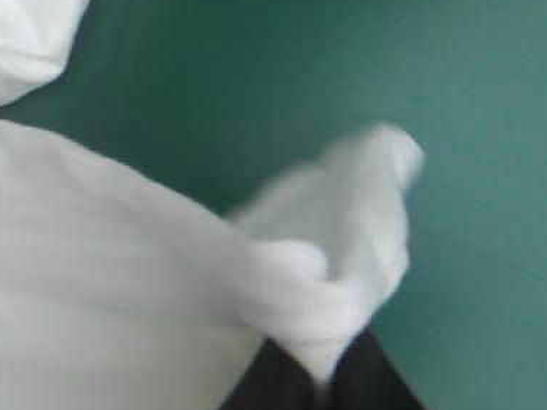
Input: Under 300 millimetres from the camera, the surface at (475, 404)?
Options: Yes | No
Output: Yes
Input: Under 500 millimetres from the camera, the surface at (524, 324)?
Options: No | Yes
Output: Yes
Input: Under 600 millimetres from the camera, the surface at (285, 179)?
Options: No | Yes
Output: Yes
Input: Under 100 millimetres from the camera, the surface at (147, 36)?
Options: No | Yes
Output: No
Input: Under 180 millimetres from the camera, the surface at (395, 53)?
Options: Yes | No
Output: No
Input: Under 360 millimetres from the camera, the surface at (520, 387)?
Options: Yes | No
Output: Yes
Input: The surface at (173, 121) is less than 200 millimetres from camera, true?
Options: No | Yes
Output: No
